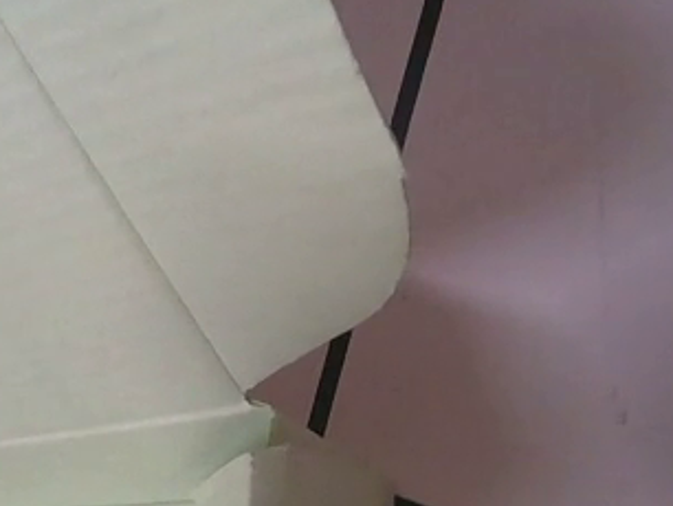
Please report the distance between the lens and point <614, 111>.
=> That's 0.148 m.
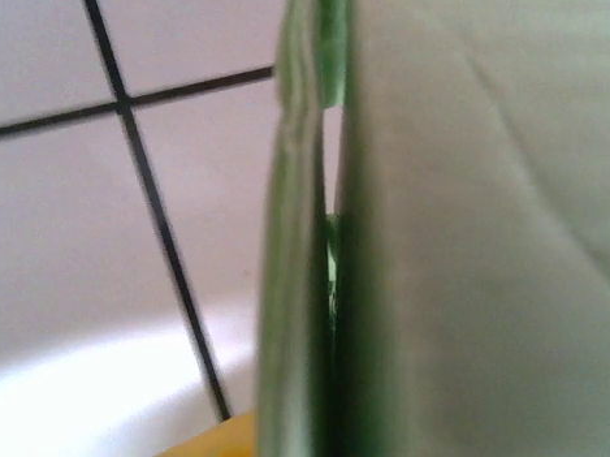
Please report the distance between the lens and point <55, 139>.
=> That's 0.141 m.
